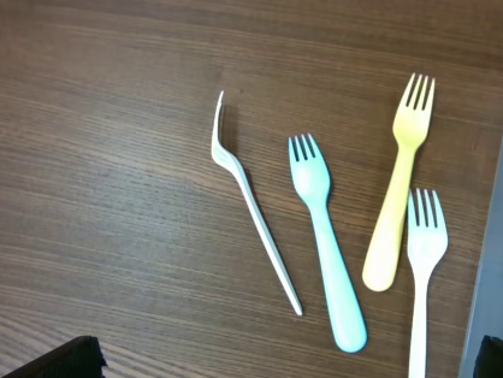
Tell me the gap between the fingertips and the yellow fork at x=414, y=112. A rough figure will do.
24cm
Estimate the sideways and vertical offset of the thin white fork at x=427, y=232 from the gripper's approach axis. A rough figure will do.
right by 9cm, down by 5cm
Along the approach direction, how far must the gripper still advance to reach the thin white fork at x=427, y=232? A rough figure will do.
16cm
